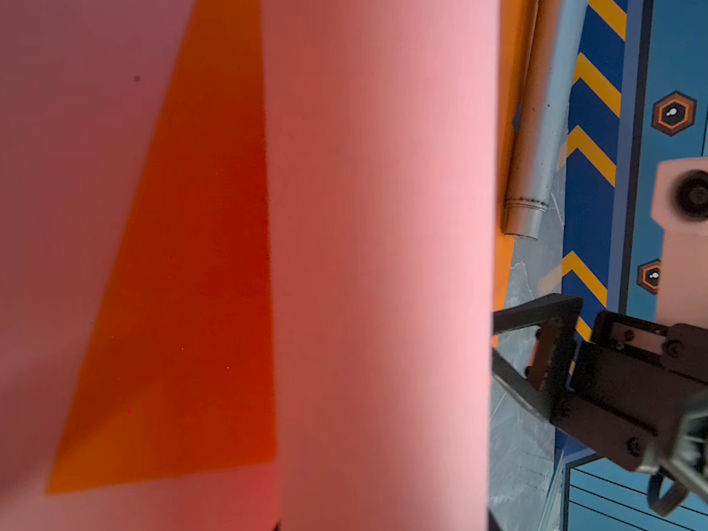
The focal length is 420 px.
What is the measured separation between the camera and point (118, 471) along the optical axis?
10.5 cm

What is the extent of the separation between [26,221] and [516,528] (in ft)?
1.716

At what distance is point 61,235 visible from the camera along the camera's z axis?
0.300 ft

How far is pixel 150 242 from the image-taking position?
0.106m

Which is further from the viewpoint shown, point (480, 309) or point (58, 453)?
point (58, 453)

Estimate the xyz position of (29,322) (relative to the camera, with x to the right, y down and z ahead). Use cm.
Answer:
(-6.3, 1.0, 8.9)

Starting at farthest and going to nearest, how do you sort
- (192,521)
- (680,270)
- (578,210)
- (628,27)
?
1. (578,210)
2. (628,27)
3. (680,270)
4. (192,521)

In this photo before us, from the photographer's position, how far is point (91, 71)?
0.092m

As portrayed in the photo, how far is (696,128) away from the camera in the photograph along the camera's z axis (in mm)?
461

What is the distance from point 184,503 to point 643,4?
61.4cm

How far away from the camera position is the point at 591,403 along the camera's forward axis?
0.212 meters

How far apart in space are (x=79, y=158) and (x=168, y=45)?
0.033 m

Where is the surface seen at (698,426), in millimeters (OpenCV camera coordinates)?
(101, 44, 115)

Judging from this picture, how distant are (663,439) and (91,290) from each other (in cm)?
15.4

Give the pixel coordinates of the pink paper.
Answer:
[382, 222]

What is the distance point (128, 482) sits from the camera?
10.8cm

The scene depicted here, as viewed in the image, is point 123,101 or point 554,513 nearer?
point 123,101

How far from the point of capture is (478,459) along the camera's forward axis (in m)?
0.059
